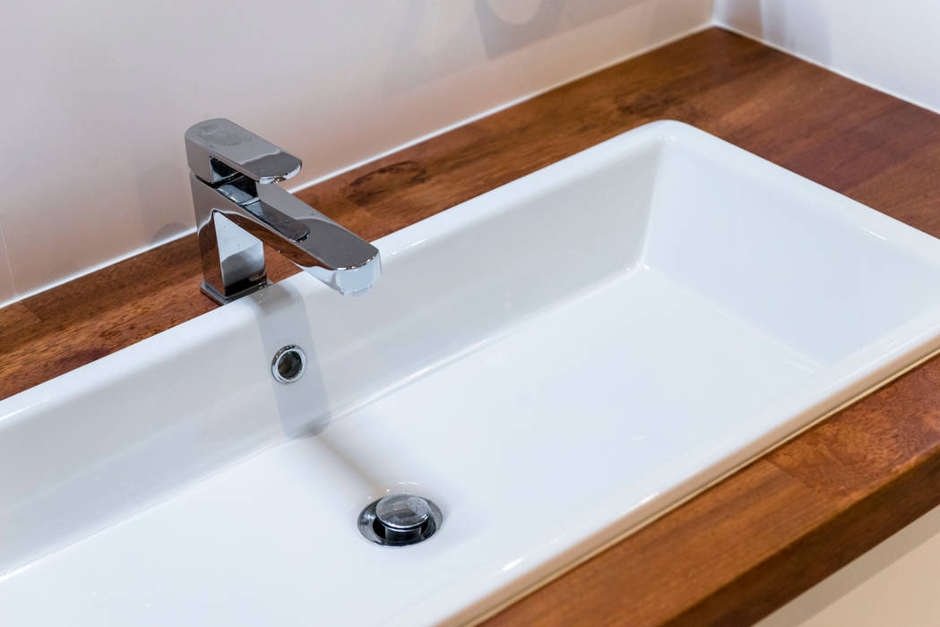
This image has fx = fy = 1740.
To grasp the single-lever faucet handle located at [235, 153], what opening width is needed, in meters? Just the number.
0.04
Figure out the length of the chrome faucet located at [263, 217]. Answer in meters. Just the number.
0.17
wondering how long the chrome drain cover located at [400, 519] is
Answer in meters. Just the number.
0.06
how long is the faucet base plate located at [231, 297]
Answer in meters. Just the number.
0.05
Can you measure the single-lever faucet handle located at [235, 153] to the chrome faucet located at [263, 217], in meters? Just the number.
0.05
